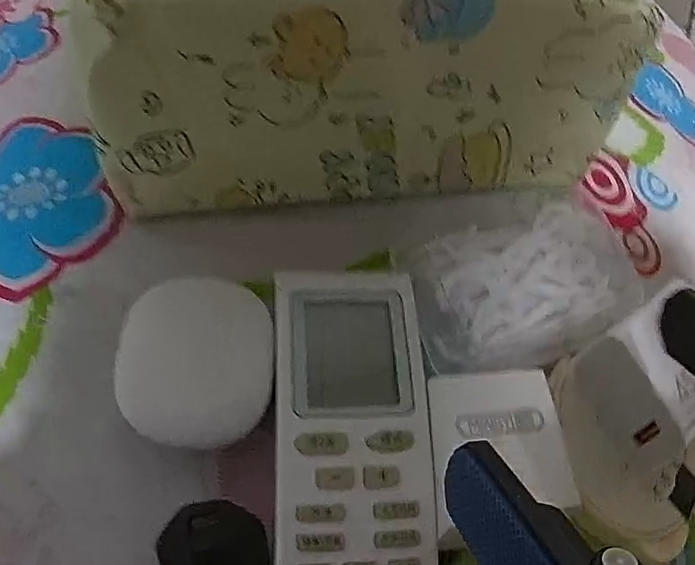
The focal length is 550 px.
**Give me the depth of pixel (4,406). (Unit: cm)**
14.8 centimetres

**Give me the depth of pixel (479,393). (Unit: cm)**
15.4 centimetres

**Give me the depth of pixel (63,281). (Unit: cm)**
17.4 centimetres

